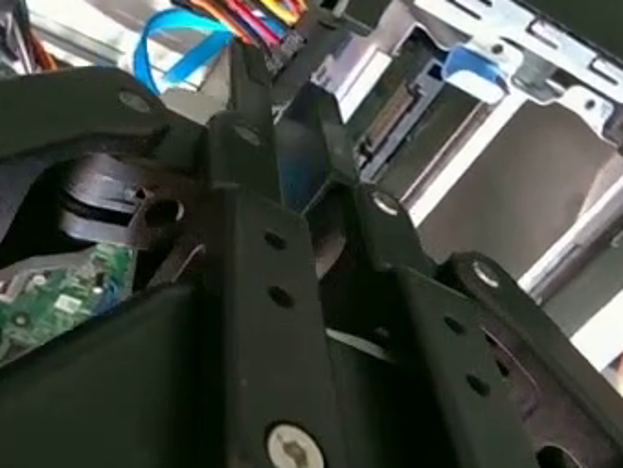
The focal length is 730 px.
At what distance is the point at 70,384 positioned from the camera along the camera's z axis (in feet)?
0.231

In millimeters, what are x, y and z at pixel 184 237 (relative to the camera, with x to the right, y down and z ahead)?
(-19, 1, 111)

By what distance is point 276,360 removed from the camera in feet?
0.255

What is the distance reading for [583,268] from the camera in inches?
9.27

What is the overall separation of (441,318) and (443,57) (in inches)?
4.72

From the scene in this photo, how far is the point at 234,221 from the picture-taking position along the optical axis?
95 mm

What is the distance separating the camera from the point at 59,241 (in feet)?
0.350

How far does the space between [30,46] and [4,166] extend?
0.194 metres

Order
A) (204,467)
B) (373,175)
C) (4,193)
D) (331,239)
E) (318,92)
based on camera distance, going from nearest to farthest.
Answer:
(204,467), (4,193), (331,239), (318,92), (373,175)

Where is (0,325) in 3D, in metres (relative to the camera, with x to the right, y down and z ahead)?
(-0.183, 0.055, 0.418)

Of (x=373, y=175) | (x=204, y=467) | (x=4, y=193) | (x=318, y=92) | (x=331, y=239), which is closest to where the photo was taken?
(x=204, y=467)

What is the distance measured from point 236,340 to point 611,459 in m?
0.057

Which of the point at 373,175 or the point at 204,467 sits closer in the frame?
the point at 204,467

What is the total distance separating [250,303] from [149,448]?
0.066 ft

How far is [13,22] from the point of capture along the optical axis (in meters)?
0.249

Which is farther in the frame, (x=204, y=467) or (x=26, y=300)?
(x=26, y=300)

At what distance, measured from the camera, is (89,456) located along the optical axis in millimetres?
66

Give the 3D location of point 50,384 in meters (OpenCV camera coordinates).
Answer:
(-0.025, 0.014, 0.069)

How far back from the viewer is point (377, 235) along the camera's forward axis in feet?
0.399

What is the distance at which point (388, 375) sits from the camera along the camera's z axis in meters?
0.097
